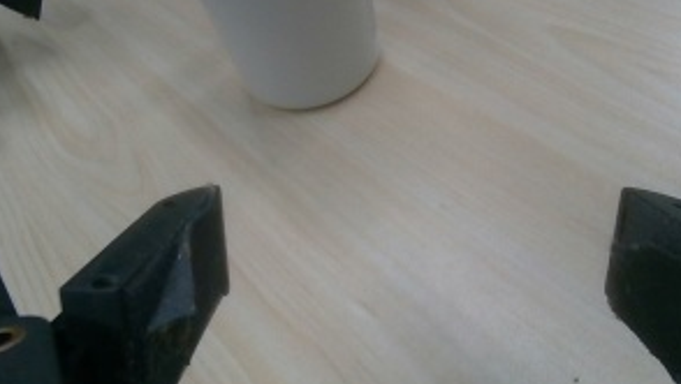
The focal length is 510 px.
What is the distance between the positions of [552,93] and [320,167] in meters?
0.10

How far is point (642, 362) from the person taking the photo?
0.466ft

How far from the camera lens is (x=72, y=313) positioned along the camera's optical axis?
0.218 feet

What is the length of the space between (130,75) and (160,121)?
5.1 centimetres

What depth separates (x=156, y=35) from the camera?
308 mm

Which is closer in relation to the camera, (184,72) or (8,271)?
(8,271)

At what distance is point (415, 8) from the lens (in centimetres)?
26.8

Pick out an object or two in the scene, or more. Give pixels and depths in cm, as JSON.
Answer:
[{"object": "cup", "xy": [283, 5], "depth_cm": 19.0}]

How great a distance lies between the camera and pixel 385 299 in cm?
17.2

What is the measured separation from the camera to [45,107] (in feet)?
0.95

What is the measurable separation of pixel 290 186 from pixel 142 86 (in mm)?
123

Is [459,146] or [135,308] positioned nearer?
[135,308]

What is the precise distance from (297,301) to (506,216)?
0.08 meters

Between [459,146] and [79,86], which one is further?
[79,86]

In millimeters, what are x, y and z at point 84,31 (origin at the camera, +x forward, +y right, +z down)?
(331, -165, -104)

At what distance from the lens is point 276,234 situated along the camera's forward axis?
199mm

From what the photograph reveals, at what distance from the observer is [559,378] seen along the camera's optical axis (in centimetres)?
14.5

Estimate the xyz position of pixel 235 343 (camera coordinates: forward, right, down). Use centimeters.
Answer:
(17.6, -3.6, 5.2)
